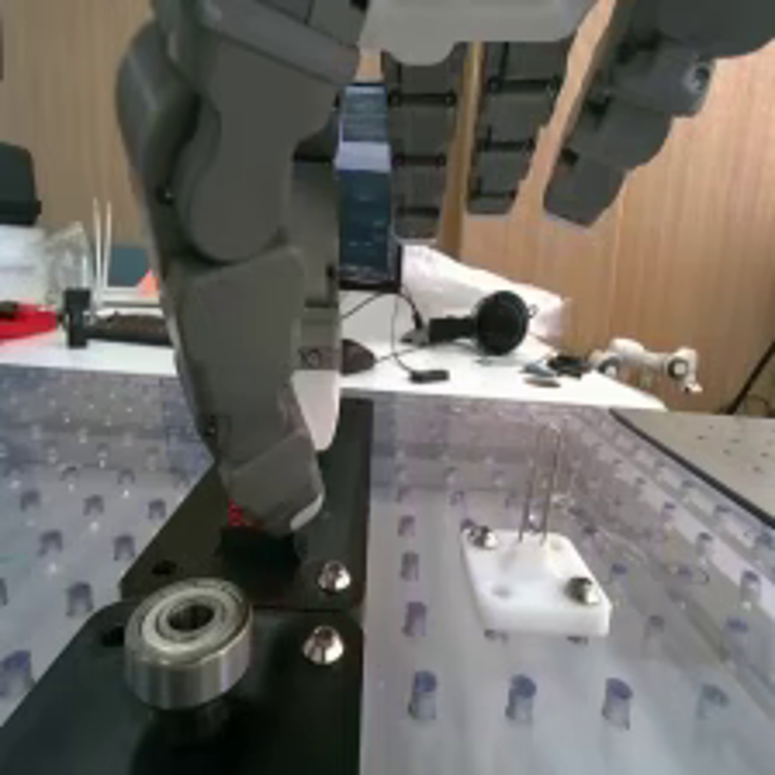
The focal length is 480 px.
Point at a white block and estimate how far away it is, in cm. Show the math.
Position in the image: (517, 586)
Edges: (469, 578), (600, 587)
Size in pixels = √((600 - 469)² + (587 - 578)²) = 131 px
True size ≈ 3.9 cm
Depth = focal length · true size / size in pixels = 480 · 3.9 / 131 = 14.3 cm
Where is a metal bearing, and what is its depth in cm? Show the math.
Position in the image: (188, 645)
Edges: (126, 643), (250, 643)
Size in pixels = 250 - 126 = 124 px
True size ≈ 2.2 cm
Depth = focal length · true size / size in pixels = 480 · 2.2 / 124 = 8.5 cm
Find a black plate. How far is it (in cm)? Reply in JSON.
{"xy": [351, 493], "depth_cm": 18.9}
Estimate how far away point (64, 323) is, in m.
0.93
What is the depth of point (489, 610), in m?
0.14
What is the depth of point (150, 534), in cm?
17.0
